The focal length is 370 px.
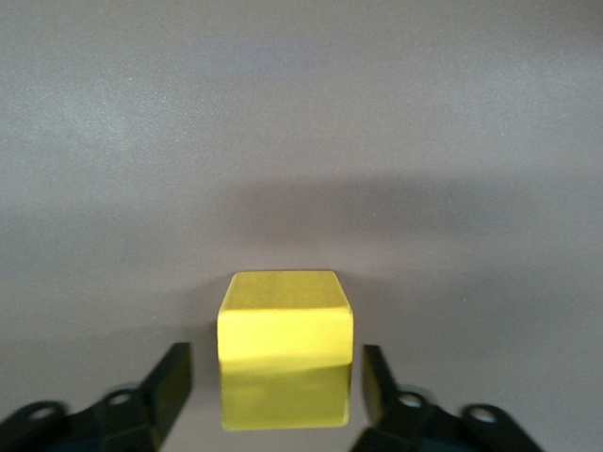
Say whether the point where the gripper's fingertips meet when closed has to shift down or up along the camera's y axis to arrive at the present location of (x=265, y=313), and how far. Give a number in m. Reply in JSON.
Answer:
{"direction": "up", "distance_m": 0.029}

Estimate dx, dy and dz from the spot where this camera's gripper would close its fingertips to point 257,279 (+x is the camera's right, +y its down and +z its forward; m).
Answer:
(-0.010, -0.036, 0.002)

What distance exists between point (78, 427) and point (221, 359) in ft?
0.151

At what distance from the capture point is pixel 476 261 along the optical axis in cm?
18.5

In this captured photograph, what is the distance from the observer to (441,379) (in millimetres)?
196

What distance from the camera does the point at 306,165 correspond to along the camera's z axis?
0.171m

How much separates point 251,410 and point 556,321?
0.549ft

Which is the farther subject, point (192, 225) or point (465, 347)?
point (465, 347)

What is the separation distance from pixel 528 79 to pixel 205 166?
15.7cm

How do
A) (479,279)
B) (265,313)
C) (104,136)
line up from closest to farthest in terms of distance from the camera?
1. (265,313)
2. (104,136)
3. (479,279)

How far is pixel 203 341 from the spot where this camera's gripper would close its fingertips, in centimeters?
4.4

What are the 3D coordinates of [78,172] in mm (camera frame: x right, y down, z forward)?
(-102, -25, 164)

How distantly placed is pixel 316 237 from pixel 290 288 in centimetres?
3.2

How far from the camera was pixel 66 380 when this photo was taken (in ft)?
0.593

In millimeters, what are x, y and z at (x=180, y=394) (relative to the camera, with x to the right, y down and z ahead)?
(-48, 65, 142)

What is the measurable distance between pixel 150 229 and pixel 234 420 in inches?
3.62

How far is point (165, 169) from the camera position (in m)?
0.167

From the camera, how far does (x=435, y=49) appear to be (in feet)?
0.543

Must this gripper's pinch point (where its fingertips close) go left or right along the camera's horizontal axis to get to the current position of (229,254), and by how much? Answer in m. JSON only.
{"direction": "left", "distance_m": 0.025}

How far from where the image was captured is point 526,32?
0.548ft

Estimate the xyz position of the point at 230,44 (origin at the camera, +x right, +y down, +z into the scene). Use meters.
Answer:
(-0.032, -0.080, 0.159)

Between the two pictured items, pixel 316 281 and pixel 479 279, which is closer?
pixel 316 281

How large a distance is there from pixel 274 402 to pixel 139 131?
0.129 metres

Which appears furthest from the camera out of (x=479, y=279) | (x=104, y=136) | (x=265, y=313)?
(x=479, y=279)

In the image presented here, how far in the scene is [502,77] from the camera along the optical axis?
6.69 inches

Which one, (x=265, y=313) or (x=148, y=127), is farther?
(x=148, y=127)

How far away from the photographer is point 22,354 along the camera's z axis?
6.97 inches
